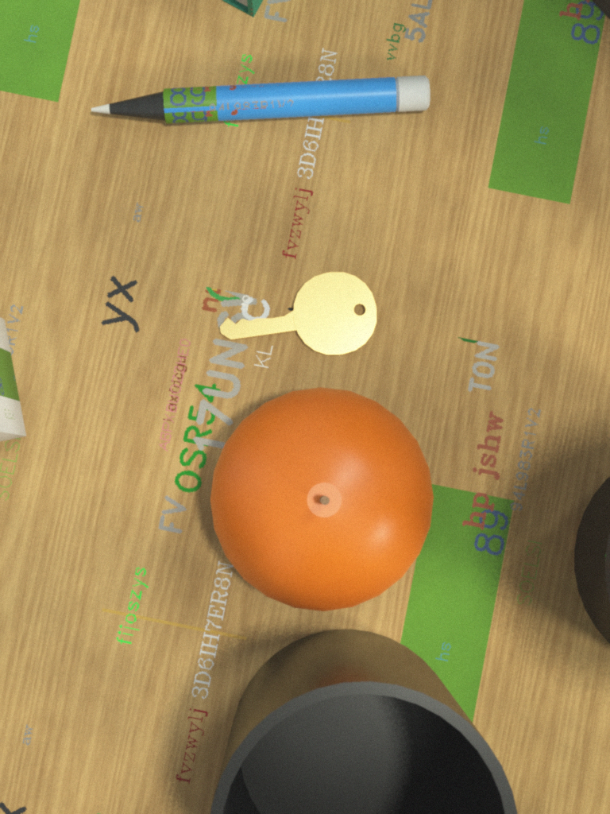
[INFO] the marker at <278, 100> est. width: 1 cm.
[INFO] length (the marker at <278, 100>): 11 cm.
